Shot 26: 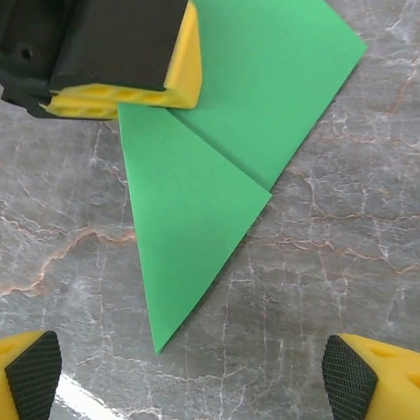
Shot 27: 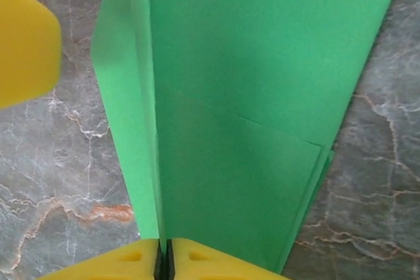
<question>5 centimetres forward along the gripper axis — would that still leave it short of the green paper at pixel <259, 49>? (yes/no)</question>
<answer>No.</answer>
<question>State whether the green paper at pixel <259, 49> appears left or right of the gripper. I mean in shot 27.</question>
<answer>Right.</answer>
